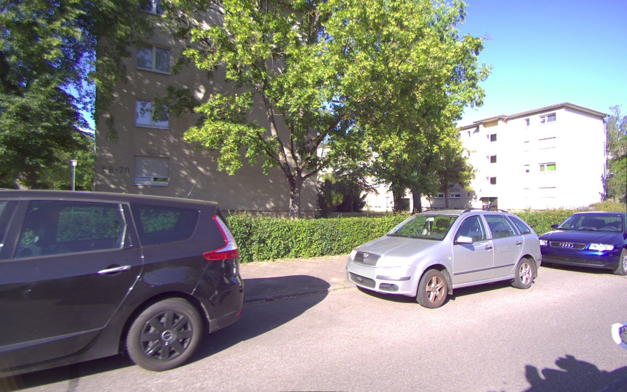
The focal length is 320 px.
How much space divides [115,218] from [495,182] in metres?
44.7

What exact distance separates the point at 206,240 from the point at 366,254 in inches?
106

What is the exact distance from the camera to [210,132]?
1071 centimetres

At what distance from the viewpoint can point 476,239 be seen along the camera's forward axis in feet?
17.8

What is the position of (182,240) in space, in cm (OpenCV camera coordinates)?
(-135, 42, 326)

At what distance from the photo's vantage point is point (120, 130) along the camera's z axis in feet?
51.0

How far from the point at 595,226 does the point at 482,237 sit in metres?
4.76

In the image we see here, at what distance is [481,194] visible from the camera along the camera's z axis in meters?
42.2

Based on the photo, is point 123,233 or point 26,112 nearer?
point 123,233

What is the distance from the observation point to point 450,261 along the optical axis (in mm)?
5050

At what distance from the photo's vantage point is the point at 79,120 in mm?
9639

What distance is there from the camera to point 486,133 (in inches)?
1682

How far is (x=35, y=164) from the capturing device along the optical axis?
9.49m

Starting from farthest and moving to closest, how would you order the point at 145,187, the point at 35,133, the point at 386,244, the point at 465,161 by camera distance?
the point at 465,161 > the point at 145,187 > the point at 35,133 > the point at 386,244

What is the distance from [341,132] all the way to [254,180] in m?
5.65

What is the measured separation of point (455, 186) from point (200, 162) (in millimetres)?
39368

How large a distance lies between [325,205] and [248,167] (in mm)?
5976

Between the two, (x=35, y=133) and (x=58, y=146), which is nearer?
(x=35, y=133)

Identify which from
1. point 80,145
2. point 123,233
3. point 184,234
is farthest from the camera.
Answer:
point 80,145

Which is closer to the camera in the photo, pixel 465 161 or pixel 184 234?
pixel 184 234

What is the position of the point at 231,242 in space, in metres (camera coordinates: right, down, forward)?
(-0.95, 0.47, 3.61)

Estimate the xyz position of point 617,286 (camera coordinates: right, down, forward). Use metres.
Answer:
(5.60, 1.57, 5.97)

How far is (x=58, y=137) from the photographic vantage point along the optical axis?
10.2 metres
